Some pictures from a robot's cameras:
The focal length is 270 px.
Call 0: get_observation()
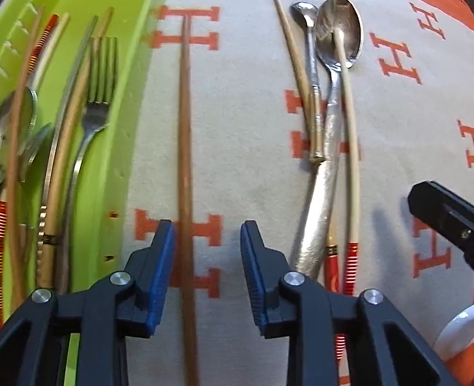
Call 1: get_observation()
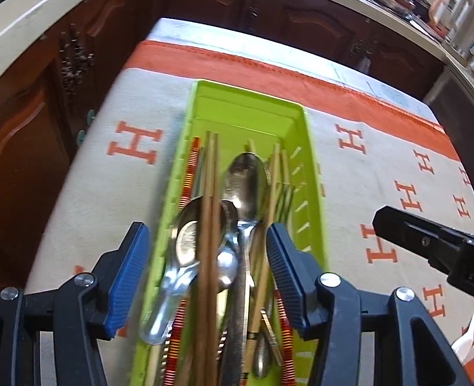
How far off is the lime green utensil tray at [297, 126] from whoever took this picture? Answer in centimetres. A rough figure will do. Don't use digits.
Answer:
twenty-seven centimetres
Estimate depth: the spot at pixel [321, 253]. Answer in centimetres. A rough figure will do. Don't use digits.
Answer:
nineteen centimetres
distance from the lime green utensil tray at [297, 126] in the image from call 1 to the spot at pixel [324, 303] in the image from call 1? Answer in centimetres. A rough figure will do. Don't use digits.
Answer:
twenty-two centimetres
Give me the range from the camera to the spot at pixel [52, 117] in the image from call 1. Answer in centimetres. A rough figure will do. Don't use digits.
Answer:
thirty-four centimetres
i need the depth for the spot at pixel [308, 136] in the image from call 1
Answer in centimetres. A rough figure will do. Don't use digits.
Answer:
twenty-five centimetres
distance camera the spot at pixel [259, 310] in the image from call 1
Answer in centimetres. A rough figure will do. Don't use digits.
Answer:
nineteen centimetres
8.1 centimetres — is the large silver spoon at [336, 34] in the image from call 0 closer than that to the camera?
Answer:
no
